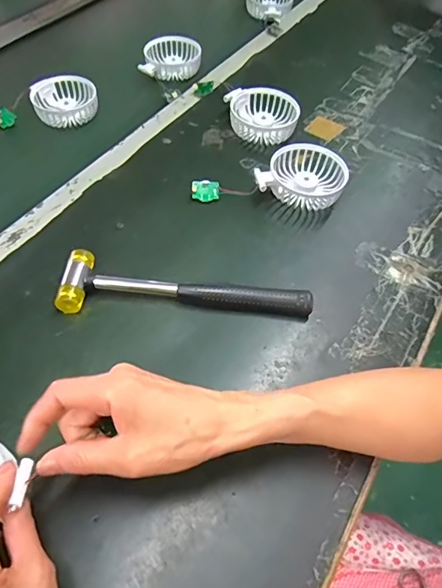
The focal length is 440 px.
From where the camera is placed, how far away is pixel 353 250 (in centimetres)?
49.6

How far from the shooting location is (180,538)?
12.66 inches

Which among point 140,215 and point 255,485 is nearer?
point 255,485

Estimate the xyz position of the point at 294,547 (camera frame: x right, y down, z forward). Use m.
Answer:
(0.053, 0.184, 0.323)

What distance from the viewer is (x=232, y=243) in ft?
1.596

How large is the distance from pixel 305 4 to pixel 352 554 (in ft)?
2.793

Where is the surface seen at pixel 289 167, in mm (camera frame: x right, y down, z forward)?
(84, -155, 545)

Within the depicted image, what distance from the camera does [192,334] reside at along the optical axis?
419 millimetres

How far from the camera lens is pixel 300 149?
0.539m

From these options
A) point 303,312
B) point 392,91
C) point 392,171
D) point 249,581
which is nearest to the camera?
point 249,581

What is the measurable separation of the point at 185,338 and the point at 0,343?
16.7cm

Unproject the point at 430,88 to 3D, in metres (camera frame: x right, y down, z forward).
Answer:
(0.322, -0.316, 0.683)

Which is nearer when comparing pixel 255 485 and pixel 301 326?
pixel 255 485

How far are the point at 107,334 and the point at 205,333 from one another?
9.1cm

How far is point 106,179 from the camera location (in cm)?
52.6

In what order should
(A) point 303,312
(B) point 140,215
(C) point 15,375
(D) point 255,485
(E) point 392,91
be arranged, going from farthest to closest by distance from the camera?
1. (E) point 392,91
2. (B) point 140,215
3. (A) point 303,312
4. (C) point 15,375
5. (D) point 255,485

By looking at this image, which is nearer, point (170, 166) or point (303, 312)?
point (303, 312)

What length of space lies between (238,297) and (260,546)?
0.207 meters

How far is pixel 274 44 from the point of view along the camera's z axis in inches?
29.51

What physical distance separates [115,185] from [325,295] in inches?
10.66

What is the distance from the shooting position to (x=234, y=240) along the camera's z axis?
1.606 feet

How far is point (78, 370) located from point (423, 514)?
2.925 feet

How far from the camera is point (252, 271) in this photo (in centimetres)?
46.4
